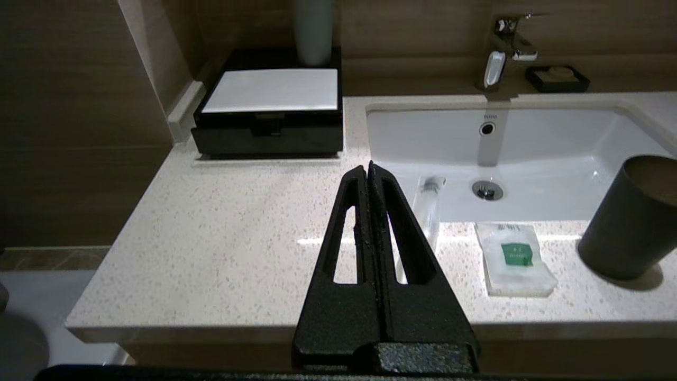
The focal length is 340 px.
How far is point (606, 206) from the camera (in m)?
0.330
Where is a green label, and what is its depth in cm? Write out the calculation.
Position in the image: (514, 257)
Opposite edges: (503, 254), (532, 254)
Size in the image = 532 - 503 = 29 px
Actual size ≈ 2.9 cm
Depth = focal length × actual size / size in the image = 340 × 2.9 / 29 = 34.0 cm
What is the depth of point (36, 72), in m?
0.471
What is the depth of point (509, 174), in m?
0.705
